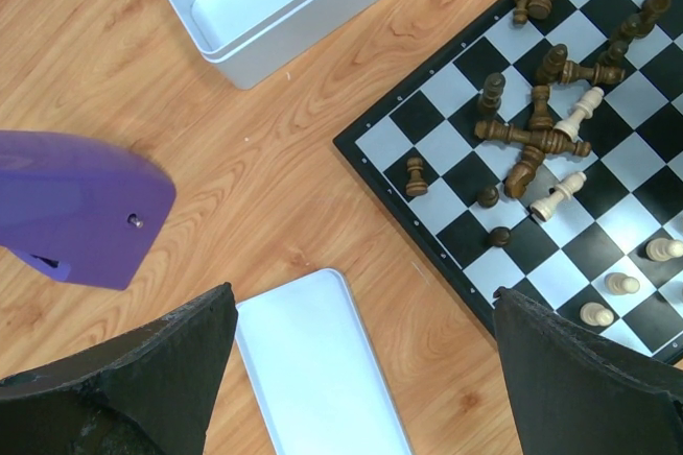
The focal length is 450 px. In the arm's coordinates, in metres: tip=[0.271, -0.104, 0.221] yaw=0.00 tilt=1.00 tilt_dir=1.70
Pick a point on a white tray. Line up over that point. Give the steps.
White tray: at (336, 434)
Going straight down, the gripper lands at: (415, 292)
Gap right in the image ≈ -0.060 m
Gap up in the image ≈ -0.112 m
Image right, in the arm's axes = (cos(yaw), sin(yaw)) = (cos(0.00), sin(0.00)) = (1.000, 0.000)
Image up, in the arm's axes = (-sin(yaw), cos(yaw)) = (0.000, 1.000)
Move = gap right * image right + gap up * image up = -0.060 * (1.000, 0.000) + (-0.112) * (0.000, 1.000) = (-0.060, -0.112) m
New position = tip + move = (0.271, -0.104) + (-0.060, -0.112) = (0.211, -0.216) m
Length of the move = sqrt((-0.060)^2 + (-0.112)^2) = 0.127 m
Already lined up (within 0.02 m)? 0.127 >= 0.02, so no
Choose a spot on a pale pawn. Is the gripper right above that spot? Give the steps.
Pale pawn: at (589, 102)
Going straight down, the gripper lands at: (415, 292)
Gap right in the image ≈ 0.125 m
Gap up in the image ≈ 0.134 m
Image right, in the arm's axes = (cos(yaw), sin(yaw)) = (cos(0.00), sin(0.00)) = (1.000, 0.000)
Image up, in the arm's axes = (-sin(yaw), cos(yaw)) = (0.000, 1.000)
Move = gap right * image right + gap up * image up = 0.125 * (1.000, 0.000) + 0.134 * (0.000, 1.000) = (0.125, 0.134) m
New position = tip + move = (0.271, -0.104) + (0.125, 0.134) = (0.396, 0.030) m
Length of the move = sqrt(0.125^2 + 0.134^2) = 0.183 m
Lined up (within 0.02 m)? 0.183 >= 0.02, so no
